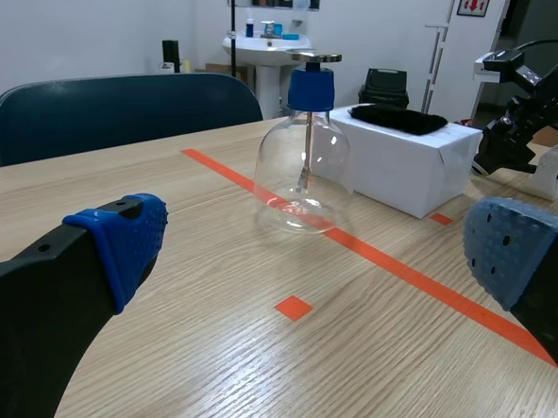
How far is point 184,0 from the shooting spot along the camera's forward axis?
7.485 ft

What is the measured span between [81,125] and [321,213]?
417mm

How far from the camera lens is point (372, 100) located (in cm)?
255.9

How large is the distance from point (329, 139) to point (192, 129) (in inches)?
15.64

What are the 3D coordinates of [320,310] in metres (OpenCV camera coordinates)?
(0.029, 0.071, 0.258)

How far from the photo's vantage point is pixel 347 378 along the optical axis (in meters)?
0.21

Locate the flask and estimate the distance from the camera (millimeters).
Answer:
(306, 162), 305 millimeters

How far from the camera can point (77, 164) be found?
46.0 centimetres

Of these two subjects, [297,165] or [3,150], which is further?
[3,150]

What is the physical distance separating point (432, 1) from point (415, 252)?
9.098 ft

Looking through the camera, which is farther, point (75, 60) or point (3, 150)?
point (75, 60)

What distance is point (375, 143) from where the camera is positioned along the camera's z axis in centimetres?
39.7

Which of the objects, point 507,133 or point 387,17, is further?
point 387,17

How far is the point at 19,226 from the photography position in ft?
1.08

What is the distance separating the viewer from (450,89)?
270.3 cm

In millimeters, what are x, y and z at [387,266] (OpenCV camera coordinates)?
(91, 48, 311)

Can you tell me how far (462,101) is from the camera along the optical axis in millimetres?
2744

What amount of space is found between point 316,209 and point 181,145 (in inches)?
11.71
